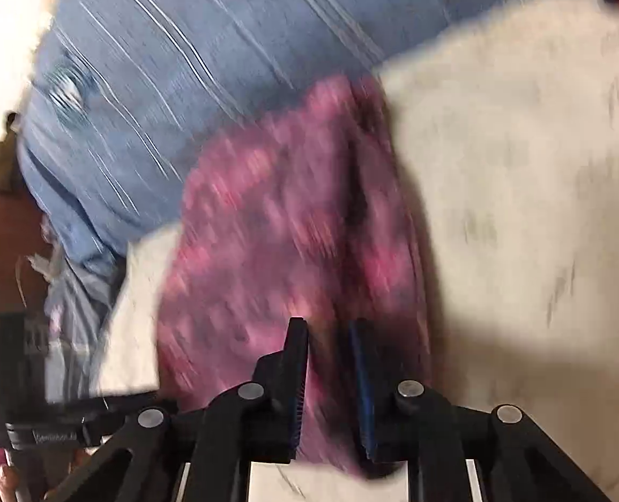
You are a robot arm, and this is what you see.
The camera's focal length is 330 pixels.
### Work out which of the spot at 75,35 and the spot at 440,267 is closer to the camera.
the spot at 440,267

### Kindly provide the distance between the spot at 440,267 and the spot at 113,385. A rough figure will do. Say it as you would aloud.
forty-eight centimetres

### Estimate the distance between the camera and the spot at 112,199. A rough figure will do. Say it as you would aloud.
fifty centimetres

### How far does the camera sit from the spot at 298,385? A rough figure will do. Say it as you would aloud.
nine centimetres

